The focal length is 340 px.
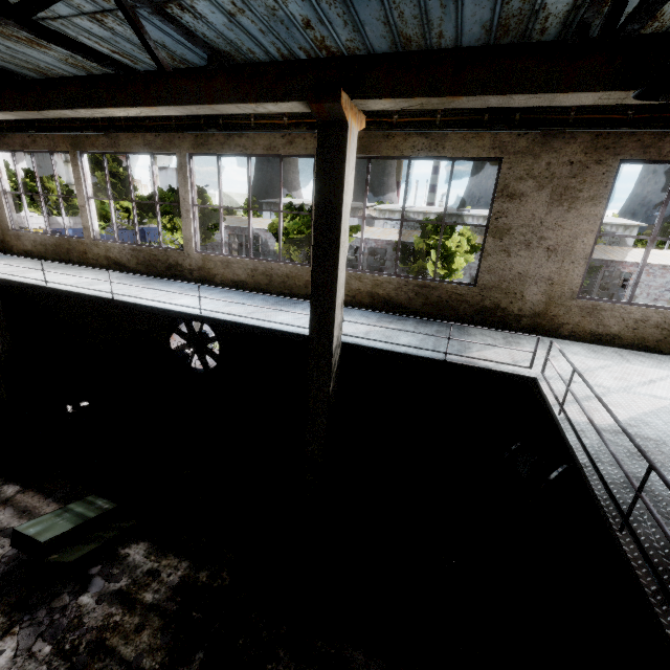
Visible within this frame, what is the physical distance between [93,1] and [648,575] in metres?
10.6

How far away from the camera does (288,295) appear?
9.28 metres

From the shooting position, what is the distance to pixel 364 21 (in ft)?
19.3

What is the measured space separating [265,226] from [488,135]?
95.2 ft

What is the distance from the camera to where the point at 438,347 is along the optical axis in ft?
21.1

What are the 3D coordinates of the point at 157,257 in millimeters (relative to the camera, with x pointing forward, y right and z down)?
(10391, -5504, -2419)

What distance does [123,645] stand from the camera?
199 inches

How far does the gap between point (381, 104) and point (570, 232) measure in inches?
186

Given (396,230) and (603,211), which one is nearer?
(603,211)

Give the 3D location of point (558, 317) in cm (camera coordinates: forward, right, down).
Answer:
(727, 485, -37)

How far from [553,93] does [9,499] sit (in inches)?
475

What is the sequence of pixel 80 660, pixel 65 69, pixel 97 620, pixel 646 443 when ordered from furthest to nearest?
pixel 65 69 → pixel 97 620 → pixel 80 660 → pixel 646 443

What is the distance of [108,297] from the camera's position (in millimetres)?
8094

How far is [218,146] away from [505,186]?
22.9ft

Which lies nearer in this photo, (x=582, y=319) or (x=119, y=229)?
(x=582, y=319)

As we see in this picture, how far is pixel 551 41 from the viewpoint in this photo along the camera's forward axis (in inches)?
236

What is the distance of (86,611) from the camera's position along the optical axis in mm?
5426

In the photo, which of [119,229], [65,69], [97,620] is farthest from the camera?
[119,229]

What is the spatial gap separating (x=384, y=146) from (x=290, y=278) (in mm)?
3908

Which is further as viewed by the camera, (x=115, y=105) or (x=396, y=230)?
(x=396, y=230)

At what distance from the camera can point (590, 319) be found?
7.08 metres

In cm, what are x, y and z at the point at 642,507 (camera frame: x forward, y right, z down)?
(296, 272, 152)

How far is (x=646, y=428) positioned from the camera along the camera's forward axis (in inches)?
165
